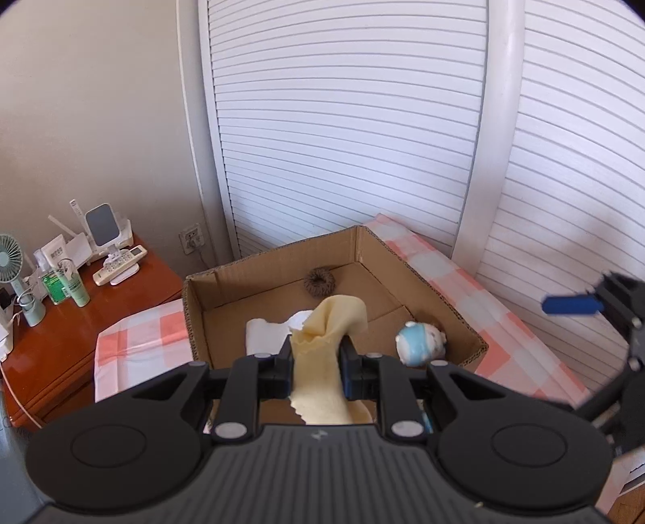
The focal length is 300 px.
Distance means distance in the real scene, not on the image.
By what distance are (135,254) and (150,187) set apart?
0.310 m

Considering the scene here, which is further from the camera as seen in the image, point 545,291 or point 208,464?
point 545,291

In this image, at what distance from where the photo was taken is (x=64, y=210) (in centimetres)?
57.1

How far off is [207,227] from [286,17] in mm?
729

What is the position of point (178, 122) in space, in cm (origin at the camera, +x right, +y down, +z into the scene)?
(-41.5, -43.0, 73.8)

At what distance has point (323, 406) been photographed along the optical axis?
0.361 ft

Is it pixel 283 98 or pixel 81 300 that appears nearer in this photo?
pixel 81 300

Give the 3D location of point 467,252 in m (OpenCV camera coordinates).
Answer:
(0.242, -0.027, 0.451)

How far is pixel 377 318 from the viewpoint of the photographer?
14.20 inches

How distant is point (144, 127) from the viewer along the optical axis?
66.3cm

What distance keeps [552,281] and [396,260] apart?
272 mm

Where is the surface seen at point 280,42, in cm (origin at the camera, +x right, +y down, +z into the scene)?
(-8.2, -47.5, 49.6)

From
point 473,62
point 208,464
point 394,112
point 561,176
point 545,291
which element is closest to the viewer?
point 208,464

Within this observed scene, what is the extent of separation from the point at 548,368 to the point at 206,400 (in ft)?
1.304

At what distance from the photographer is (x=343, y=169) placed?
0.587 meters

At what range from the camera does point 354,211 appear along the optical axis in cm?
62.8

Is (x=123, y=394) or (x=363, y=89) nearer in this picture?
(x=123, y=394)

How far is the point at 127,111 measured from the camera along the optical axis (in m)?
0.601

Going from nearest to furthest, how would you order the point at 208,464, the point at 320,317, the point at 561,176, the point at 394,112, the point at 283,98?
the point at 208,464
the point at 320,317
the point at 561,176
the point at 394,112
the point at 283,98

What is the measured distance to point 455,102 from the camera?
0.369 m

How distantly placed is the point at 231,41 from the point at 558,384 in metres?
0.932

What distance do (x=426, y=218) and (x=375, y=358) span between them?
1.536 feet

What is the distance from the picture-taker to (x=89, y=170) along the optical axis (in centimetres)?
59.0
